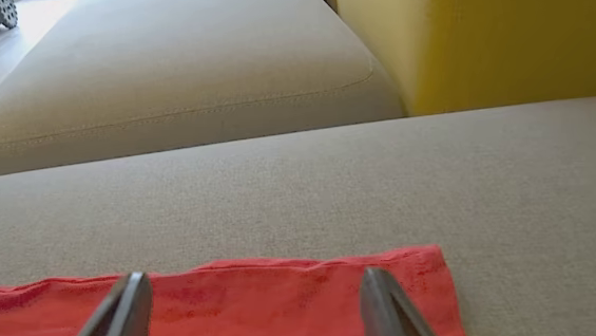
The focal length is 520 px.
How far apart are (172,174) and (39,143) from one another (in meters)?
0.296

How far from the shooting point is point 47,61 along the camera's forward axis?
738mm

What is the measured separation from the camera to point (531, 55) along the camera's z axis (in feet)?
1.700

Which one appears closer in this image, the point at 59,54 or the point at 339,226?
the point at 339,226

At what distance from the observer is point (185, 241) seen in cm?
30.2

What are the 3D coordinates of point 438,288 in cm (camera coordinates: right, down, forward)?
(6.2, 5.4, 23.6)

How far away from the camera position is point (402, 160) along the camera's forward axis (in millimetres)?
366

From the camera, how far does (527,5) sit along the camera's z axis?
498mm

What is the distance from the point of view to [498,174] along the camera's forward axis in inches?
13.20

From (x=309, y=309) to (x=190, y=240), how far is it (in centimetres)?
9.8

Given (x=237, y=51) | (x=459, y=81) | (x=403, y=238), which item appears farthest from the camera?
(x=237, y=51)

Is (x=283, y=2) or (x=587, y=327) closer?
(x=587, y=327)

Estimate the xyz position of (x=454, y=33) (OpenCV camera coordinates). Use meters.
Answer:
(0.152, -0.131, 0.533)

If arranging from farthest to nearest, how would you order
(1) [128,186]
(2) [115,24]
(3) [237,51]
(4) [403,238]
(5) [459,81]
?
(2) [115,24] > (3) [237,51] > (5) [459,81] > (1) [128,186] > (4) [403,238]

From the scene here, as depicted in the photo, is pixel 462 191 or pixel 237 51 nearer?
pixel 462 191

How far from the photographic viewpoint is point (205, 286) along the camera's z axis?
0.249m

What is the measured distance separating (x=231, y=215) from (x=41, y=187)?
0.564 feet

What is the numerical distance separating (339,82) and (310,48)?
82 millimetres

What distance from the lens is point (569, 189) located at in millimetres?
312

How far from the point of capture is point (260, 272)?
0.828 ft

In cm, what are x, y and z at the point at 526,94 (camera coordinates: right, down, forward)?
(22.2, -7.1, 53.4)

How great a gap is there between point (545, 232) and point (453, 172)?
0.076 metres

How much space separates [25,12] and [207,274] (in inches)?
116.76
